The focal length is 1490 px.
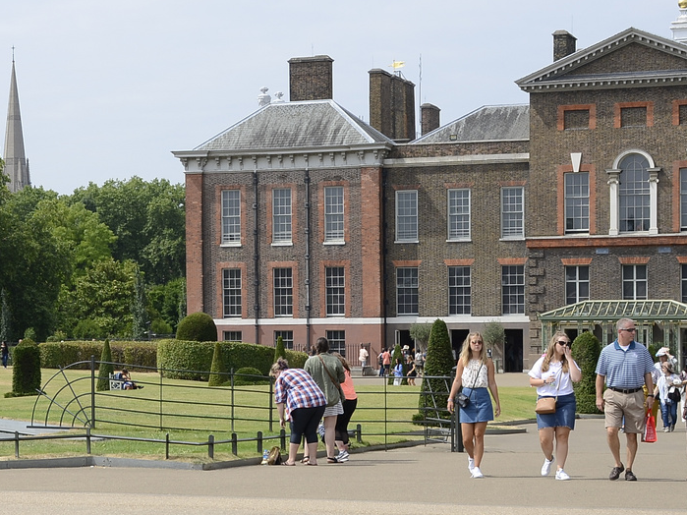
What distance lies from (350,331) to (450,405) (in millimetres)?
50408

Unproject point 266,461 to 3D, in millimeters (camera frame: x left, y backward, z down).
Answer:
(1035, -20160, 2764)

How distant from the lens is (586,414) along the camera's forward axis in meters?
36.8

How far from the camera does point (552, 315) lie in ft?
218

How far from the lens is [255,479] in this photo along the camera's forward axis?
57.5 feet

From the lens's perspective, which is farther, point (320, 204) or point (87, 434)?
point (320, 204)

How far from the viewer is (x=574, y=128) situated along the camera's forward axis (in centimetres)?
6653

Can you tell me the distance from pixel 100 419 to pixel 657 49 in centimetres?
4255

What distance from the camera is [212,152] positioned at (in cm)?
7091

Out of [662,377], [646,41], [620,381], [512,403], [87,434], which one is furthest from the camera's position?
[646,41]

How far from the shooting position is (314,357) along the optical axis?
20.7m

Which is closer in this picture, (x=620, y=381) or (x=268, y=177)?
(x=620, y=381)

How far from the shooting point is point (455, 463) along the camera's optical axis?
20469mm

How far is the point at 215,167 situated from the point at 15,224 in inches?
394

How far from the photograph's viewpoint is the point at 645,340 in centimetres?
6705

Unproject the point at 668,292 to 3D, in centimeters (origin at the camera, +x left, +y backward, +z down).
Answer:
(-1383, -6608, 153)

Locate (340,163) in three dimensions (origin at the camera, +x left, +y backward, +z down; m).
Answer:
(0.17, -69.80, -4.35)

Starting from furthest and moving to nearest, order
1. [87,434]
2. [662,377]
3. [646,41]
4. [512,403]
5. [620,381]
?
[646,41] → [512,403] → [662,377] → [87,434] → [620,381]

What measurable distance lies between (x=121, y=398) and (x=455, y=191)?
3422 centimetres

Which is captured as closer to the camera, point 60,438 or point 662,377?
point 60,438

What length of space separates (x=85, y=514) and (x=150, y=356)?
5071 centimetres

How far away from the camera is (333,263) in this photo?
70.1 metres

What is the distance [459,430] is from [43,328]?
52.5 meters
